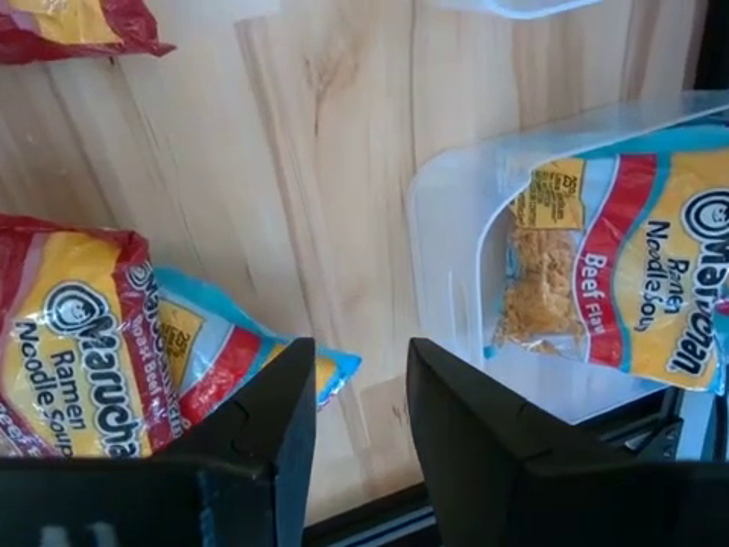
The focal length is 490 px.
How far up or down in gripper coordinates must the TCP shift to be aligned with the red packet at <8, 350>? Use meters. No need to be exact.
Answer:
down: 0.04
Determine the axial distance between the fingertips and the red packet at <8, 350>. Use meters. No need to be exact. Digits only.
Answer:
0.08
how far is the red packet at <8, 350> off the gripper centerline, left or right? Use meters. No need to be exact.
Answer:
left: 0.13
